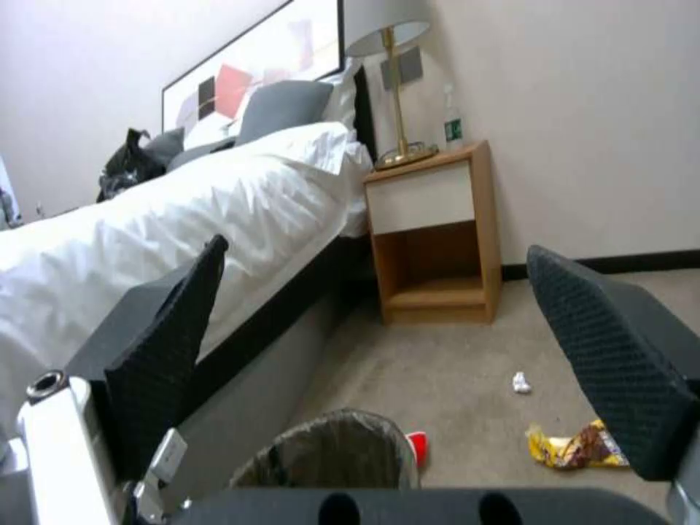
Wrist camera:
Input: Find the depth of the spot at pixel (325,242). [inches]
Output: 43.1 in
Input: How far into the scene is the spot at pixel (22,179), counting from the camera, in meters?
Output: 3.456 m
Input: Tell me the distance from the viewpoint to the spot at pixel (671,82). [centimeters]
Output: 105.3 cm
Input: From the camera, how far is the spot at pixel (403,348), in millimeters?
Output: 1189 mm
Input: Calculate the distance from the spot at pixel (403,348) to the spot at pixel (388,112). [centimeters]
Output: 74.2 cm
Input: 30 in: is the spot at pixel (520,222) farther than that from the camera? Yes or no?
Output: Yes
